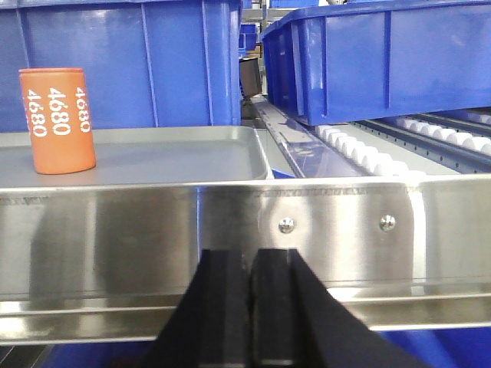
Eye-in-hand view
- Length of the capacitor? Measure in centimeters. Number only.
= 8
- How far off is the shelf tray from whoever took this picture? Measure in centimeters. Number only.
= 39
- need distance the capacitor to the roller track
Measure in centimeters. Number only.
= 30
